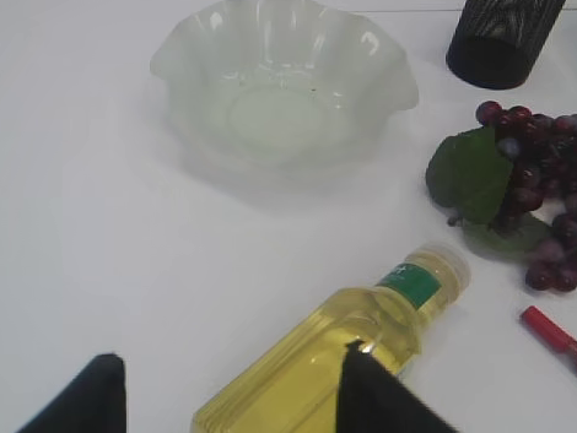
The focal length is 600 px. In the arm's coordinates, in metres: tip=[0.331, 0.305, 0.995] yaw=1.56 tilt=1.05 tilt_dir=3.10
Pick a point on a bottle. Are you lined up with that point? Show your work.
Bottle: at (318, 391)
Where the gripper would land if lowered straight down: below the image
Gap right in the image ~ 0.060 m
Gap up in the image ~ 0.090 m
Image right, in the arm's axes = (cos(yaw), sin(yaw)) = (cos(1.56), sin(1.56)) = (0.011, 1.000)
Image up, in the arm's axes = (-sin(yaw), cos(yaw)) = (-1.000, 0.011)
Move = gap right * image right + gap up * image up = 0.060 * (0.011, 1.000) + 0.090 * (-1.000, 0.011) = (-0.089, 0.061) m
Goal = tip + move = (0.331, 0.305) + (-0.089, 0.061) = (0.242, 0.366) m
Length of the move = sqrt((-0.089)**2 + 0.061**2) = 0.108 m
Lined up (within 0.02 m)? 0.108 >= 0.02, so no
